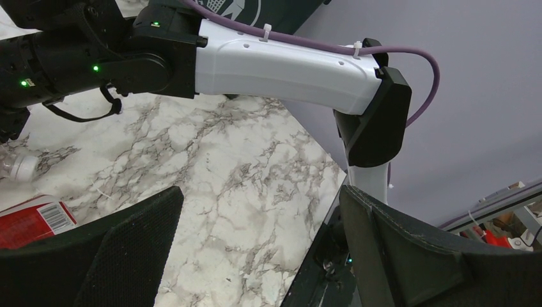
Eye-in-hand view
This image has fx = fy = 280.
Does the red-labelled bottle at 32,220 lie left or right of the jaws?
Left.

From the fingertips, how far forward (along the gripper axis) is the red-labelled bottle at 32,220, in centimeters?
3.8 centimetres.

